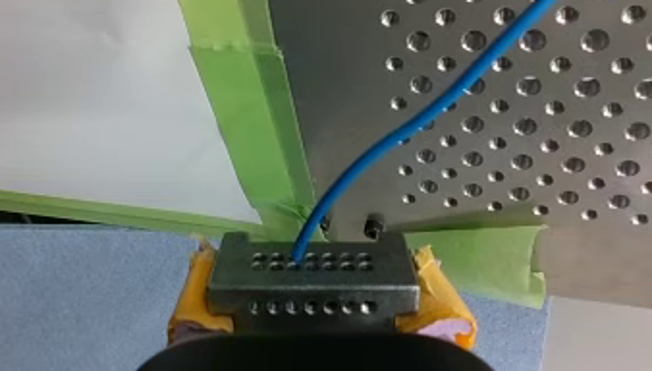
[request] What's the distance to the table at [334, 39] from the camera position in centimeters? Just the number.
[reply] 23.6
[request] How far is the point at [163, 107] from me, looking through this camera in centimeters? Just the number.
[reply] 29.8
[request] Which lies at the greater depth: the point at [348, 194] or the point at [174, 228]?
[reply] point at [174, 228]
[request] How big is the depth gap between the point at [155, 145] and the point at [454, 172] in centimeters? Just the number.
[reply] 4.9
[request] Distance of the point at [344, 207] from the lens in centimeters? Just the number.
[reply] 31.5
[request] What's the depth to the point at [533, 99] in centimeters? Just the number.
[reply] 23.2
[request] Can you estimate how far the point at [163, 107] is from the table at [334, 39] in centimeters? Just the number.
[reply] 10.9
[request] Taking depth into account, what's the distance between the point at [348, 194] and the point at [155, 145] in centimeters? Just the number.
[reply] 11.3
